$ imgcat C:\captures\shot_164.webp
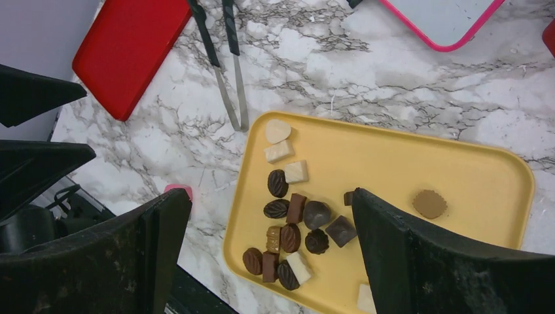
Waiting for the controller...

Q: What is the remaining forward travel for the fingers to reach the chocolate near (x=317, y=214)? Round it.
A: 8 centimeters
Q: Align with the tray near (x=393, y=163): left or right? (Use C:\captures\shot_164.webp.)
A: right
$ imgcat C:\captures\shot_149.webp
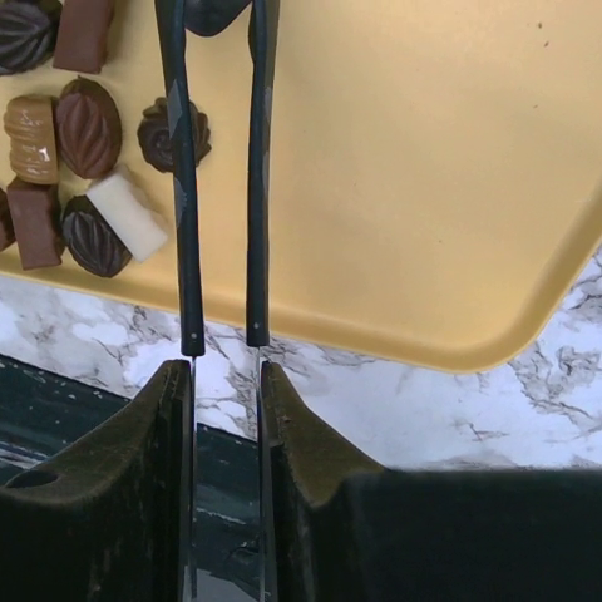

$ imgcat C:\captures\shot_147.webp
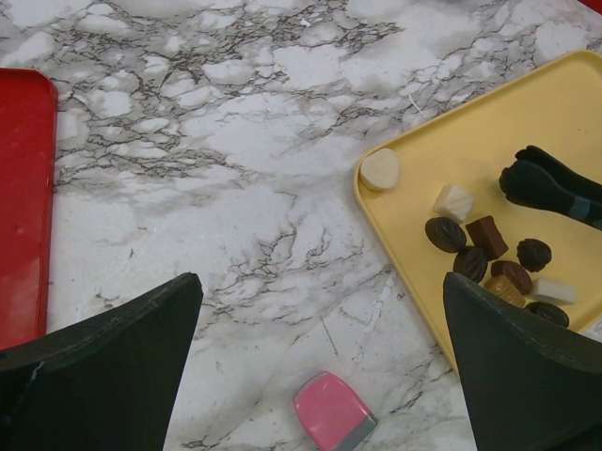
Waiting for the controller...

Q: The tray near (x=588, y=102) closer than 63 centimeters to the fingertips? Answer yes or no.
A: yes
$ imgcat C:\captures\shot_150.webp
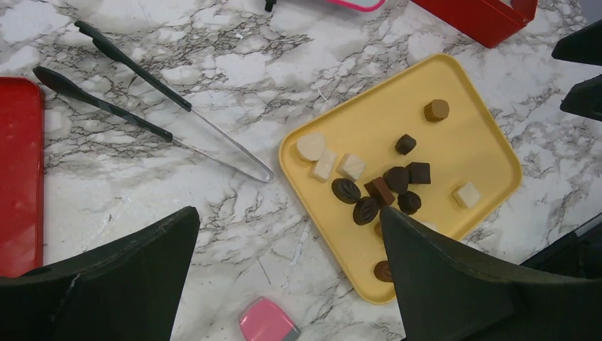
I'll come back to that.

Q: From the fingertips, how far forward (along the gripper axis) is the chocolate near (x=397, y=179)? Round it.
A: 15 centimeters
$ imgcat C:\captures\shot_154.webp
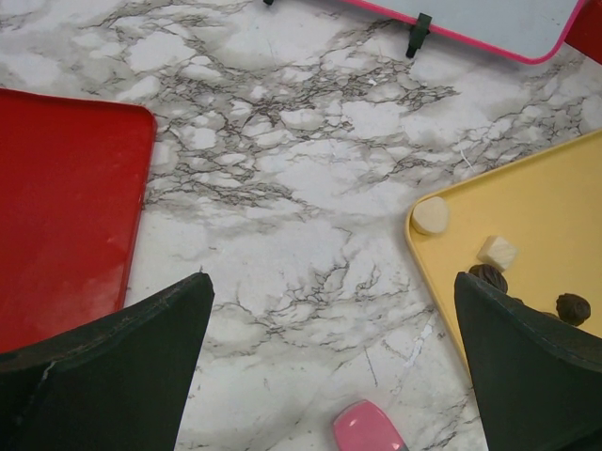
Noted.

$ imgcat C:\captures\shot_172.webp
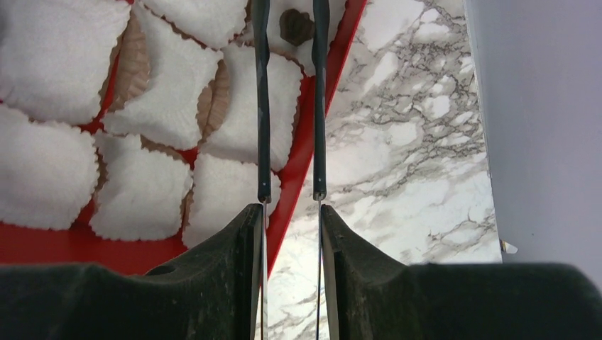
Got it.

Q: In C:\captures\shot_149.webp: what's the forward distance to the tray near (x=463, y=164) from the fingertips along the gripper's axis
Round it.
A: 11 centimeters
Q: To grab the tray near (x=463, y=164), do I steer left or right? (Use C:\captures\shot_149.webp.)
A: right
